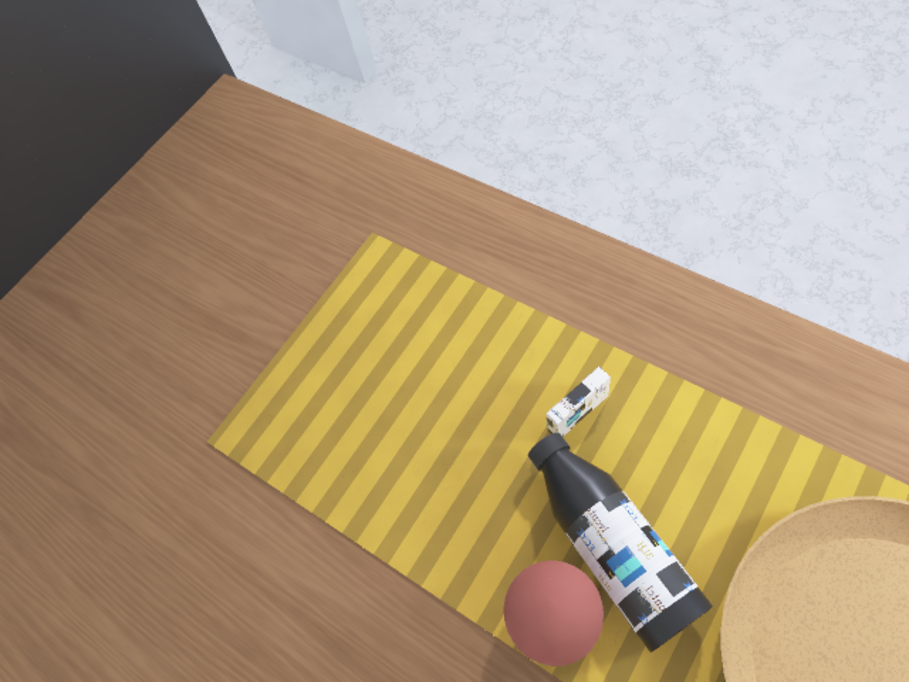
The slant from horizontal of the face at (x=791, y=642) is 0°.
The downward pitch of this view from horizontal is 61°.
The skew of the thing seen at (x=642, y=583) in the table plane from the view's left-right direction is 58°.
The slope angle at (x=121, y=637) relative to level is 0°.
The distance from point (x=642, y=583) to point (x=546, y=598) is 65 millimetres.
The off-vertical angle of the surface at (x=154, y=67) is 0°.
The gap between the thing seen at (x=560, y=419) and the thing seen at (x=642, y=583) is 4 millimetres.
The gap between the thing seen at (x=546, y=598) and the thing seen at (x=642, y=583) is 6 millimetres.
